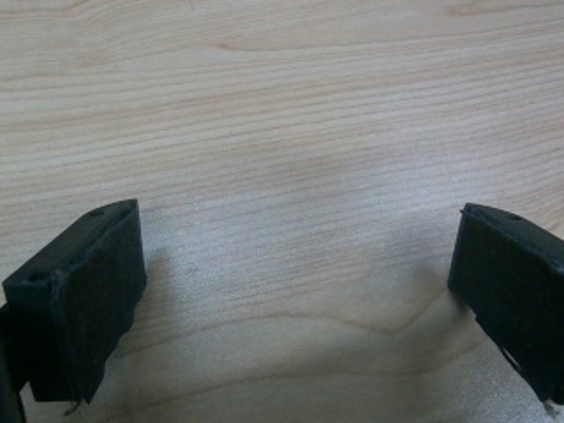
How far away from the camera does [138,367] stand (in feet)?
0.362

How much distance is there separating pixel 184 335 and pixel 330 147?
0.085m

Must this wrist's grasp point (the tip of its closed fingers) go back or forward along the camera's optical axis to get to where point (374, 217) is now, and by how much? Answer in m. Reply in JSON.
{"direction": "forward", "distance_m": 0.024}

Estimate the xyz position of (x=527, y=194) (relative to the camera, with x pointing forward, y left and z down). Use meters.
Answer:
(0.147, -0.092, -0.006)

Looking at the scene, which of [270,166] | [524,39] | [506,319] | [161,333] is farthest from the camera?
[524,39]

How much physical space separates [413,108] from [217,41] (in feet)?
0.285

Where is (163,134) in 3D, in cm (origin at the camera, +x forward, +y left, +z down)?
(14.2, 4.5, -2.9)

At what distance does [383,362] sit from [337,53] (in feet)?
0.406

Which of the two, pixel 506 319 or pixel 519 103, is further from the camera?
pixel 519 103

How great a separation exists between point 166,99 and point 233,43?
0.040 m

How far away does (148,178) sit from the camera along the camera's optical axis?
13.4cm

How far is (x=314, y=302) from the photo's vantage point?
123 mm

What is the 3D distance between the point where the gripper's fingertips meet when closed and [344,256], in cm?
2.6

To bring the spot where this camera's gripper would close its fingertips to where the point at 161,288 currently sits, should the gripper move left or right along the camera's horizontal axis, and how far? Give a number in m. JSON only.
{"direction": "left", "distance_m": 0.043}

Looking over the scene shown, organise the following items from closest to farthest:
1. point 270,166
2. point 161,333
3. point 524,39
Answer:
point 161,333
point 270,166
point 524,39

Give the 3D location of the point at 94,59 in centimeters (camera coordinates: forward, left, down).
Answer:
(15.3, 7.8, -6.3)

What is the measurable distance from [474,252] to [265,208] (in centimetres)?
6.7

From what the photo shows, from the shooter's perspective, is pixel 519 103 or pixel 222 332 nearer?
pixel 222 332

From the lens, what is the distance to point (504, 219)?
89mm

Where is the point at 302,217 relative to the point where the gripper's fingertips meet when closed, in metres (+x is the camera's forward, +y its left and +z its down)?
(0.021, -0.003, -0.004)

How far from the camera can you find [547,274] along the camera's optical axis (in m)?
0.072

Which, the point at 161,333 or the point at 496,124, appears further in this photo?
the point at 496,124

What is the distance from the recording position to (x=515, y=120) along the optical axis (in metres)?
0.161

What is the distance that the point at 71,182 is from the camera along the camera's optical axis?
0.130 metres

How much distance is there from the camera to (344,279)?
12.7 centimetres

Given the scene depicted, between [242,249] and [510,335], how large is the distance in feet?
0.254

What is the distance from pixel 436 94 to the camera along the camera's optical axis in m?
0.161
